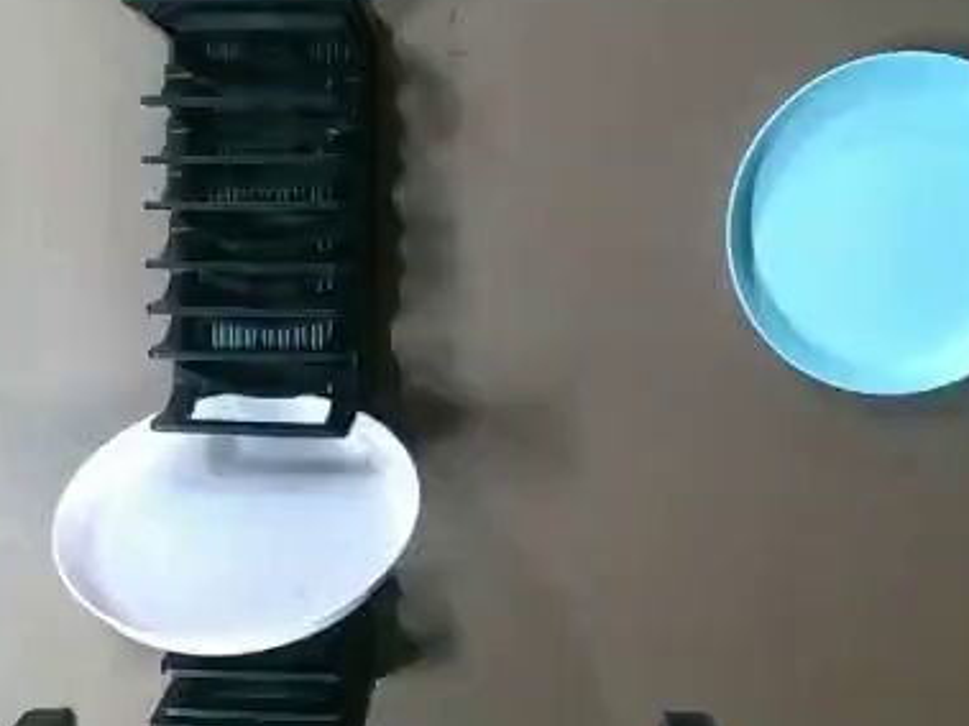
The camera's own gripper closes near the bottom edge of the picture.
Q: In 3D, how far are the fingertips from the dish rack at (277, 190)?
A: About 16.4 inches
